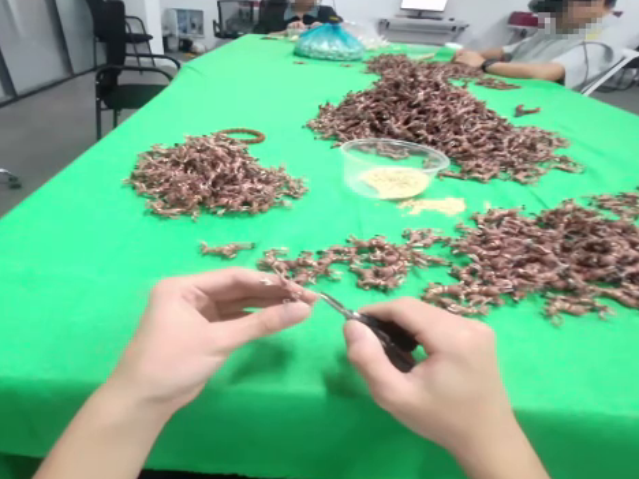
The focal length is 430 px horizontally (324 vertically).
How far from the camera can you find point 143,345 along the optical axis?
0.23m

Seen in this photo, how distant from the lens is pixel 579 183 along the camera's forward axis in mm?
726

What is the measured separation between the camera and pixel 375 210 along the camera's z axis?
557mm

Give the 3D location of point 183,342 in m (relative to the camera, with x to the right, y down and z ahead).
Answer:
(-0.076, 0.077, 0.229)

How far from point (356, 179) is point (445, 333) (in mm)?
398

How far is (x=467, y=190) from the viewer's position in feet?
2.16

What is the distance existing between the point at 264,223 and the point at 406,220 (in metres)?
0.17

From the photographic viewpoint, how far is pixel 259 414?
287 millimetres

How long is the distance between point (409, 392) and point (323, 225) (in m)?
0.29

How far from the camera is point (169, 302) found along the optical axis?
250mm

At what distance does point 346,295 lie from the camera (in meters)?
0.39

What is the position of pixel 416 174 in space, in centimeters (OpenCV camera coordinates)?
(12.7, -11.4, 61.7)

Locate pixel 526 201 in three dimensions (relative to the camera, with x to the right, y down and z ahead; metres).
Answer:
(0.275, -0.066, 0.636)

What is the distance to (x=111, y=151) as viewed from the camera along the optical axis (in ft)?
2.00

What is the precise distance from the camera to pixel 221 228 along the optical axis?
1.514 ft
